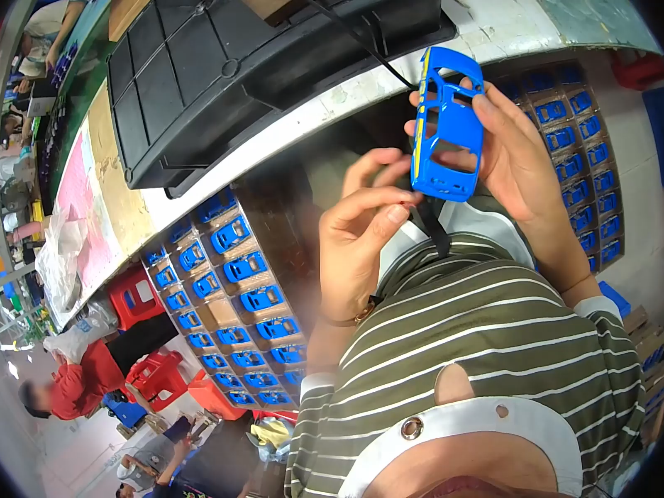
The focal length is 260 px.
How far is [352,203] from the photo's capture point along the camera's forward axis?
19.3 centimetres

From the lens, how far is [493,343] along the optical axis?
0.16m

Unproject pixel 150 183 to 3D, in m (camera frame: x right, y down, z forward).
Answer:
(-0.244, -0.088, 0.272)

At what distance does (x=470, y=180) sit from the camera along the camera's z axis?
0.15m

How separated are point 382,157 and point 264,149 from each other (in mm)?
154

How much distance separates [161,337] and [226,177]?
1514 millimetres

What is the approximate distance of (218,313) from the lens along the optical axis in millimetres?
659

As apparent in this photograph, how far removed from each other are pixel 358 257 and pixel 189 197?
11.15 inches

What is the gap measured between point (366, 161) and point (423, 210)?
228mm

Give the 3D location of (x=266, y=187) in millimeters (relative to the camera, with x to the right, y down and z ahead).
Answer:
(-148, -139, 555)

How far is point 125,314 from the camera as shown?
3.556 ft

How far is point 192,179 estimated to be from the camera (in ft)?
1.01

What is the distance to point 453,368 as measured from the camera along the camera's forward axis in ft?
0.53

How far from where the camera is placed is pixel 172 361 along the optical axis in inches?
66.23

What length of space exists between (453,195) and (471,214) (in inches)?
9.60

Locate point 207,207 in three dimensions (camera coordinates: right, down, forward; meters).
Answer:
(-0.276, -0.092, 0.516)

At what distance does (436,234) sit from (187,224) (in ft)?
1.73

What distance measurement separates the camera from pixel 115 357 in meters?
0.96
